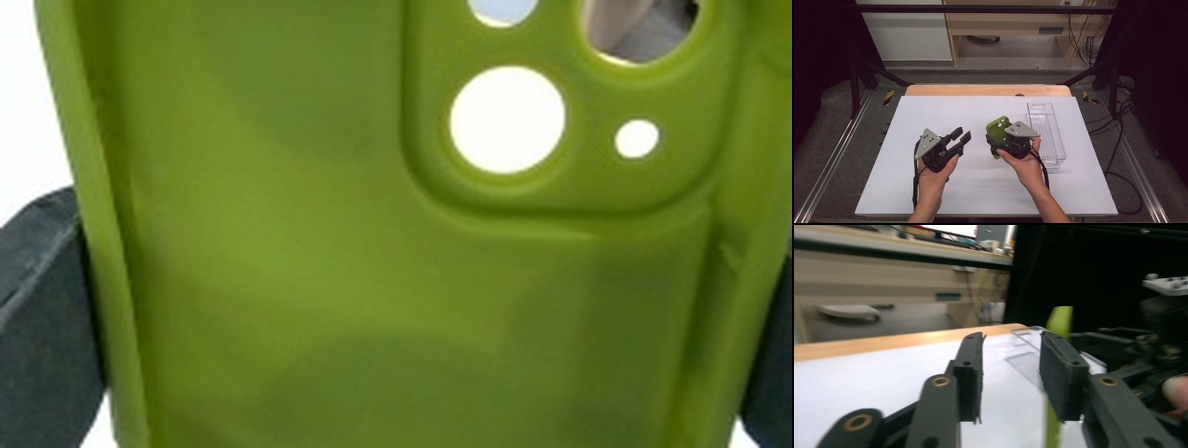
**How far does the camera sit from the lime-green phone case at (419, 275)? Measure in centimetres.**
8.4 centimetres.

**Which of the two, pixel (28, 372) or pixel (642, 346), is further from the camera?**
Pixel (642, 346).

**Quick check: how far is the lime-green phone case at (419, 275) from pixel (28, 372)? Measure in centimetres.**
4.2 centimetres.

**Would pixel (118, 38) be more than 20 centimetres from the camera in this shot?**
No.

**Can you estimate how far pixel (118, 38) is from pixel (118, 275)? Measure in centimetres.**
2.5 centimetres.

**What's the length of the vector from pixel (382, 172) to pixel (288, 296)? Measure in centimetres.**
1.9 centimetres.

